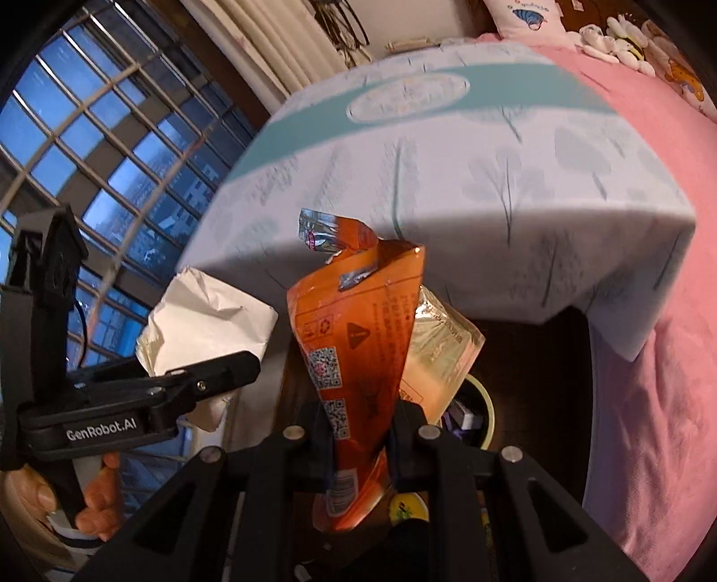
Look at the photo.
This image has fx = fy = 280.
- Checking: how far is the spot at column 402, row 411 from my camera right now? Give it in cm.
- 9.0 cm
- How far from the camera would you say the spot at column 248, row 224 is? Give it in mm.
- 308 mm
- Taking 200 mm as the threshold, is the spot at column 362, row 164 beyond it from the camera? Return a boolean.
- True
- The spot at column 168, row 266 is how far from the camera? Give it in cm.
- 60.3 cm
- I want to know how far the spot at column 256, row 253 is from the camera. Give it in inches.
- 10.8 in
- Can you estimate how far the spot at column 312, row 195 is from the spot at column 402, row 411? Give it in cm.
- 24.8 cm
